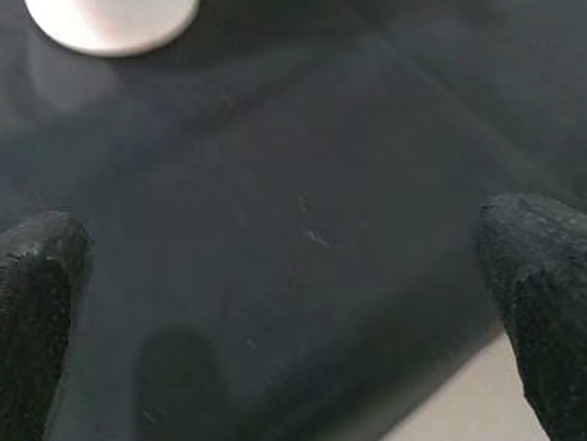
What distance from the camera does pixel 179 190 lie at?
180mm

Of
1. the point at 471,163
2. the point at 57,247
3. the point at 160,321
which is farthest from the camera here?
the point at 471,163

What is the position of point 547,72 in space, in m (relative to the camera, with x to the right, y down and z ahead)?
(0.095, -0.055, 0.231)

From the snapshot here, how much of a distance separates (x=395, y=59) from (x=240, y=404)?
13.4 centimetres

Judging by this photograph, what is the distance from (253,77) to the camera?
20.7 centimetres

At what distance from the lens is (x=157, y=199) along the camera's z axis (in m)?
0.18

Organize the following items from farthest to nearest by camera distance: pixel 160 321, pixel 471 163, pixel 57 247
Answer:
pixel 471 163 > pixel 160 321 > pixel 57 247

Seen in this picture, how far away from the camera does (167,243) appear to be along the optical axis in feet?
0.56

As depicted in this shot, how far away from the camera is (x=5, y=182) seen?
6.69 inches

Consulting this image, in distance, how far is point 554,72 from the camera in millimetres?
232

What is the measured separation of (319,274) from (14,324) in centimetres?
11.1

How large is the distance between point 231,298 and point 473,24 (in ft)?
0.49

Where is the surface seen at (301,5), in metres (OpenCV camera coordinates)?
(0.003, -0.082, 0.227)

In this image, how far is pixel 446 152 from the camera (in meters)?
0.20

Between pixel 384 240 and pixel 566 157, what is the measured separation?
7.7 cm

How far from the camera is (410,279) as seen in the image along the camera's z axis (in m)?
0.18

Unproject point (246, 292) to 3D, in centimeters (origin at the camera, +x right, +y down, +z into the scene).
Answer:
(-1.3, 2.0, 16.8)

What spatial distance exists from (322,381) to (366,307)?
2.4 cm

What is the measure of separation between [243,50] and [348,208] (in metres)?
0.07

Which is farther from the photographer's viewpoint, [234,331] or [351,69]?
[351,69]

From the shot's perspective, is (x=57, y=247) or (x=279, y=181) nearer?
(x=57, y=247)

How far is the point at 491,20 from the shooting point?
0.788 ft
